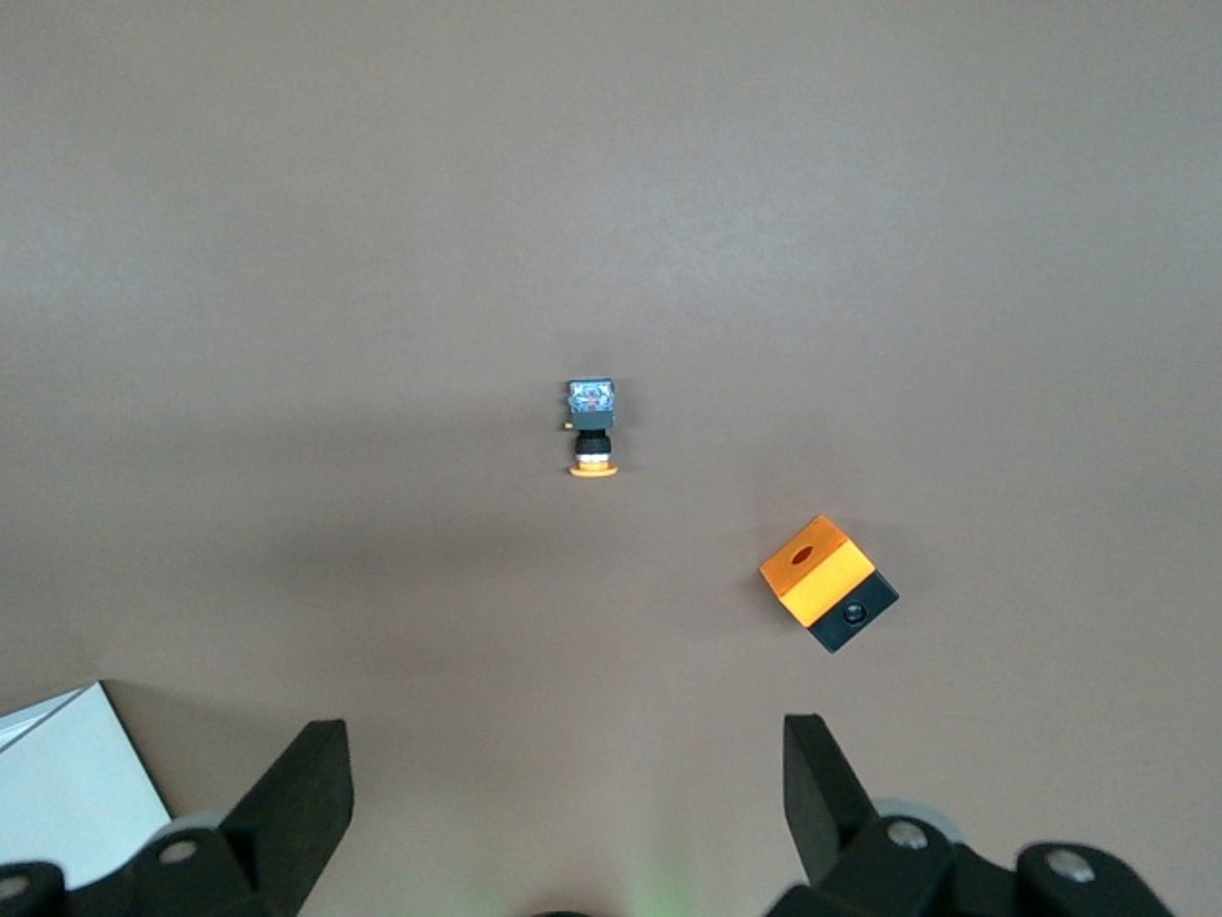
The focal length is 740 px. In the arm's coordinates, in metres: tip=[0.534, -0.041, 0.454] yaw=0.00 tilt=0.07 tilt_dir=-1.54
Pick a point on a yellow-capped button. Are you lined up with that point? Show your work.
Yellow-capped button: at (594, 430)
Going straight down, the gripper lands at: (595, 438)
Error right in the picture: about 0.000 m
Error up in the picture: about 0.006 m
Picture right, in the arm's axes = (cos(yaw), sin(yaw)) = (cos(0.00), sin(0.00)) = (1.000, 0.000)
Picture up, in the arm's axes = (-sin(yaw), cos(yaw)) = (0.000, 1.000)
Move = error right * picture right + error up * picture up = 0.000 * (1.000, 0.000) + 0.006 * (0.000, 1.000) = (0.000, 0.006) m
New position = tip + move = (0.534, -0.041) + (0.000, 0.006) = (0.534, -0.035) m
Length of the move = sqrt(0.000^2 + 0.006^2) = 0.006 m
Lined up (within 0.02 m)? 0.006 < 0.02, so yes
